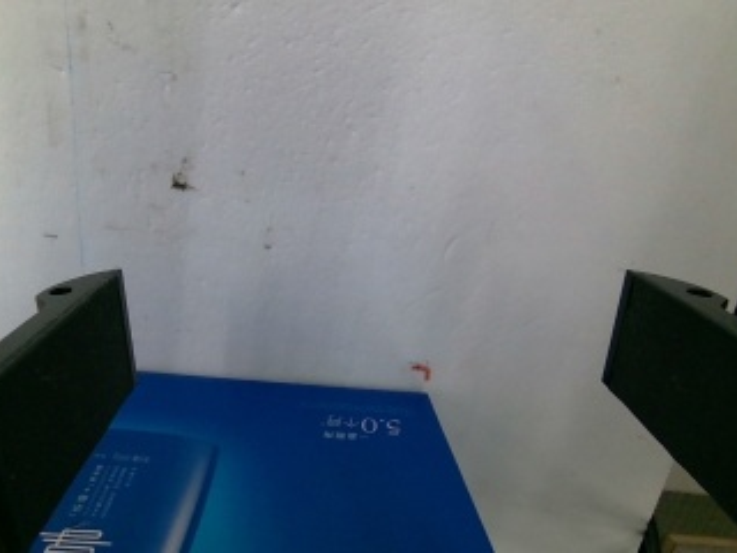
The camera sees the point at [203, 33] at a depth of 18 cm.
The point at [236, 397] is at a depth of 21 cm.
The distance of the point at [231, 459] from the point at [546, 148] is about 17 cm.
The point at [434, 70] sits 19 cm from the camera.
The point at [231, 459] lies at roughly 17 cm from the camera.
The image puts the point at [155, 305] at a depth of 21 cm.
